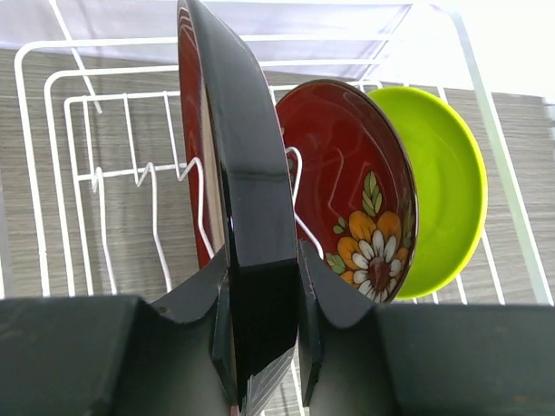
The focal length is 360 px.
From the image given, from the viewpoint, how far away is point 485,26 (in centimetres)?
30.7

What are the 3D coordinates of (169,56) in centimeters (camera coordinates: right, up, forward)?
(-9.3, 13.0, 30.3)

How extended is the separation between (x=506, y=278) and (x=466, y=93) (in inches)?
8.16

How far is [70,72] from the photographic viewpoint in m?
0.28

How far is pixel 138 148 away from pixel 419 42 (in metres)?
0.27

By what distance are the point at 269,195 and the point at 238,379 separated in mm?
51

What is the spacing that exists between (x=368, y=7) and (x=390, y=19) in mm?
26

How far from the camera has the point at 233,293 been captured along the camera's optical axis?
3.75 inches

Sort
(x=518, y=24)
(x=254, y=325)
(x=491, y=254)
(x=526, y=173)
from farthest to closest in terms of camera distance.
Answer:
(x=526, y=173)
(x=491, y=254)
(x=518, y=24)
(x=254, y=325)

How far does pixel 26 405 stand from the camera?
0.095ft

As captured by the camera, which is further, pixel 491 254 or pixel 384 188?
pixel 491 254

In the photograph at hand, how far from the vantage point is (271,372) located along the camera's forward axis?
10.7 cm

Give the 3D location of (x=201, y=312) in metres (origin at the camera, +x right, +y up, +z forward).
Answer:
(-0.016, -0.022, 0.073)

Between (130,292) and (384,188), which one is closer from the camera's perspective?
(384,188)

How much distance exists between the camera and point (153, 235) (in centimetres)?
28.0

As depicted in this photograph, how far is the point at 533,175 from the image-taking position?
1.321 ft

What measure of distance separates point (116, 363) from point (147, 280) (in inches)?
10.00

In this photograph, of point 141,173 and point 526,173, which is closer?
point 141,173

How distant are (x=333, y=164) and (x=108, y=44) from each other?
190 millimetres

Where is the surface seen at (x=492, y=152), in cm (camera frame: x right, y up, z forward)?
(23.6, 6.1, 38.5)

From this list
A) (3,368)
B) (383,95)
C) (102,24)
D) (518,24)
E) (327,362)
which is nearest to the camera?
(3,368)

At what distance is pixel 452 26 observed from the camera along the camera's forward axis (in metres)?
0.30

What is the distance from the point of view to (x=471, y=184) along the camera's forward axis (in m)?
0.22
